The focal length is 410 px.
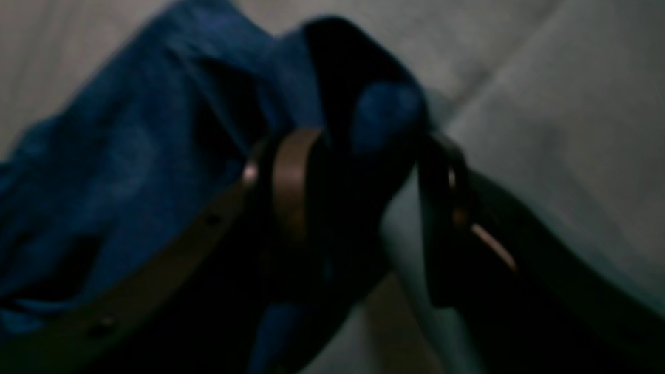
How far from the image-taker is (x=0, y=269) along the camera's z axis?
1.006 ft

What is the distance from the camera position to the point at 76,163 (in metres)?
0.251

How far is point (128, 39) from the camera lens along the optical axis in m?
0.217

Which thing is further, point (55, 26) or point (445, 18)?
point (55, 26)

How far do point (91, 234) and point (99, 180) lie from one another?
0.100ft

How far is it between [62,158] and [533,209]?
26.4 cm

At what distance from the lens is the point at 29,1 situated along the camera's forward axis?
31.9 cm

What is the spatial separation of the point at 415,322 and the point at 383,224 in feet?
0.114

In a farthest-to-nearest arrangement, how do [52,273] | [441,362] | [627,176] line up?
[52,273], [441,362], [627,176]

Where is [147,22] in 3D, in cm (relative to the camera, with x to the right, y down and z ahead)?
(-9.0, -8.1, 20.7)

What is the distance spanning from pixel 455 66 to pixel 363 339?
9.8 cm

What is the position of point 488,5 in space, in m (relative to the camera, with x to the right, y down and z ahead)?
(0.049, -0.057, 0.121)

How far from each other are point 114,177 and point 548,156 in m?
0.210

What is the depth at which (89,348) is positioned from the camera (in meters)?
0.053

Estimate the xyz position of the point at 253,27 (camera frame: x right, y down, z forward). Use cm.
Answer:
(-3.3, -6.8, 17.7)

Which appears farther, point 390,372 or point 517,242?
point 390,372

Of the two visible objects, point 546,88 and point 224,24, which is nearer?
point 546,88

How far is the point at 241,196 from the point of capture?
3.54 inches

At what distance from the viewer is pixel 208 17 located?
18.5cm

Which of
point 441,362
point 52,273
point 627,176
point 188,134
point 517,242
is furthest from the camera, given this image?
point 52,273

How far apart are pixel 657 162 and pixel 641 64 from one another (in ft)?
0.085

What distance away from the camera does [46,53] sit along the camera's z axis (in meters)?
0.300

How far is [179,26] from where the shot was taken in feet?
0.635
